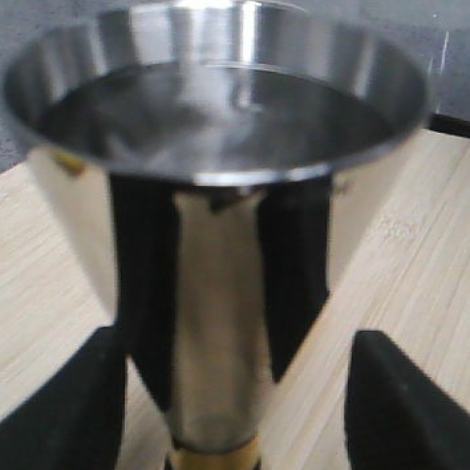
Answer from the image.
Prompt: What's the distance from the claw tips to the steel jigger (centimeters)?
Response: 4.3 centimetres.

